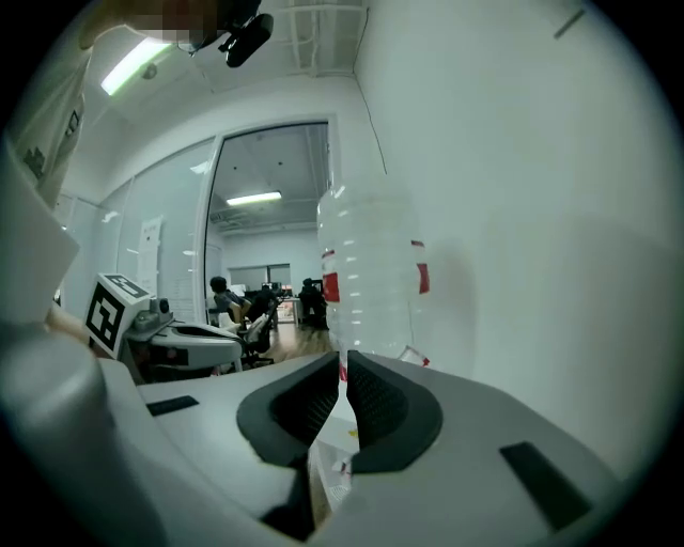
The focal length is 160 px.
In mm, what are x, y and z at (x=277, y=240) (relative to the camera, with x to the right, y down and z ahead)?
(-1917, -925, 4508)

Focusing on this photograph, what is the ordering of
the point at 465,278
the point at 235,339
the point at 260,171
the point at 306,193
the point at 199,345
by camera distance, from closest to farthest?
the point at 199,345 → the point at 235,339 → the point at 465,278 → the point at 260,171 → the point at 306,193

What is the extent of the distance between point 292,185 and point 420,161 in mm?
3890

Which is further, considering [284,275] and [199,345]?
[284,275]

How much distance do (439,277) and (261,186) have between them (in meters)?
4.428

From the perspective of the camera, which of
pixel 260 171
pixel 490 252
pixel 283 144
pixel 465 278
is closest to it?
pixel 490 252

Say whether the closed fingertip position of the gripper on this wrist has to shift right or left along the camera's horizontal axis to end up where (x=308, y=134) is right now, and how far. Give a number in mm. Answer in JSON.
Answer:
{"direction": "left", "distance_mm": 566}

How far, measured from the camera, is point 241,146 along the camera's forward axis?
2357 mm

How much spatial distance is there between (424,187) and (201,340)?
635 mm

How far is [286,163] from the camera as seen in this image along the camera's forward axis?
9.681 ft

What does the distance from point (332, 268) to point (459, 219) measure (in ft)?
1.095

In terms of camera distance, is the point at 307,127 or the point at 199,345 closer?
the point at 199,345

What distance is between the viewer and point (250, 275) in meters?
4.502

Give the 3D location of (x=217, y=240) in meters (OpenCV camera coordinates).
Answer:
(-3.884, -0.976, 4.230)

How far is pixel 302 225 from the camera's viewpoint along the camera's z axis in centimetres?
452.1

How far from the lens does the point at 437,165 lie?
37.6 centimetres

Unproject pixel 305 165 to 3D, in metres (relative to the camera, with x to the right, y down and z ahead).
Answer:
(-0.789, -2.274, 2.999)

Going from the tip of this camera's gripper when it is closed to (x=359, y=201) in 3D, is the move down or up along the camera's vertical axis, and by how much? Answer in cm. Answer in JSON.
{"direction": "up", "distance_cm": 18.8}

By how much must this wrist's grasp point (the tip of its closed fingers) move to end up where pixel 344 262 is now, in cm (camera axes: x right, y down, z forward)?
(1.1, -7.1, 18.4)

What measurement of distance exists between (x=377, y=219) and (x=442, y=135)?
0.353 meters

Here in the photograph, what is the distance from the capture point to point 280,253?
177.23 inches

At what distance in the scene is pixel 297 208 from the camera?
4.144 metres

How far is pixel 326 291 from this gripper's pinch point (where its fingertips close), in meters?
0.216

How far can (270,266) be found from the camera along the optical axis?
14.912 feet

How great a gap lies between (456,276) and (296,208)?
4.441m

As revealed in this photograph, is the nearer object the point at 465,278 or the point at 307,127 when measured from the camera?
the point at 465,278

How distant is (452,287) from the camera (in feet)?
1.250
